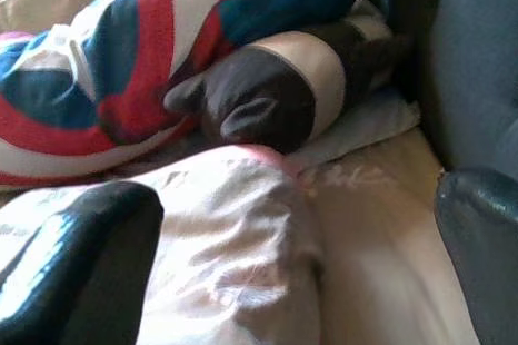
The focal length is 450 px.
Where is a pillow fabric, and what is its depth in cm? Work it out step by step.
Position in the image: (281, 88)
Edge pixels: (266, 38), (320, 131)
Apparent size = √((320 − 266)² + (131 − 38)²) = 108 px
Real size ≈ 12.9 cm
Depth = focal length × real size / apparent size = 450 × 12.9 / 108 = 53.8 cm
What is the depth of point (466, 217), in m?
0.086
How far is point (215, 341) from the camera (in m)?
0.295
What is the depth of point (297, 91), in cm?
51.6
